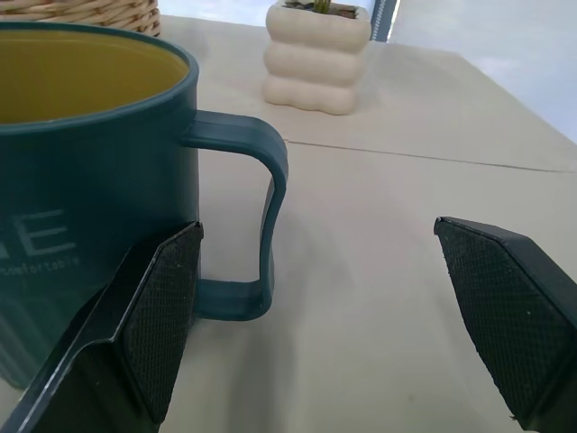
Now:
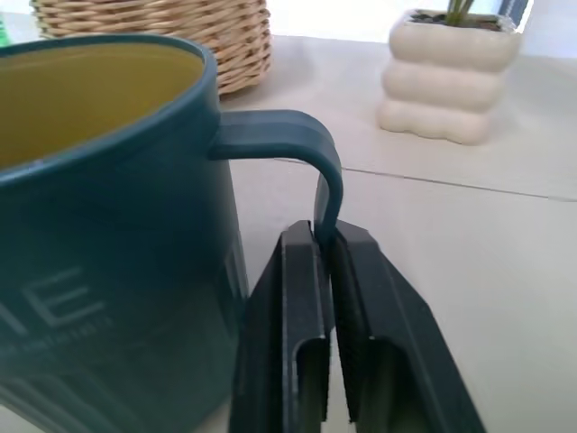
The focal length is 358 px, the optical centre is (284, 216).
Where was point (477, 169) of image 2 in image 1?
[344, 133]
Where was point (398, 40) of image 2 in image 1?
[274, 22]
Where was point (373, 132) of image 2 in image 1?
[260, 105]
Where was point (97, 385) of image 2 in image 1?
on the gripper
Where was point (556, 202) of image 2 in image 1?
[400, 155]
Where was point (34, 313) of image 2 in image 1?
on the gripper
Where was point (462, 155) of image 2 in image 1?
[334, 123]
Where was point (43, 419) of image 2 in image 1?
out of view
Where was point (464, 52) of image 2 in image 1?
[328, 35]
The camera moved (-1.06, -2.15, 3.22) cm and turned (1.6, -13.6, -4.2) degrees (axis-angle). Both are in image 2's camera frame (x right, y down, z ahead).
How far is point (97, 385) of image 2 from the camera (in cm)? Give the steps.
Match in image 1: it moves with the camera, so can't triangulate
Depth by eye ≈ 7.9 cm
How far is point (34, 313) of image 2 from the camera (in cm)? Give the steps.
Match in image 1: it moves with the camera, so can't triangulate
Depth by eye ≈ 6.2 cm
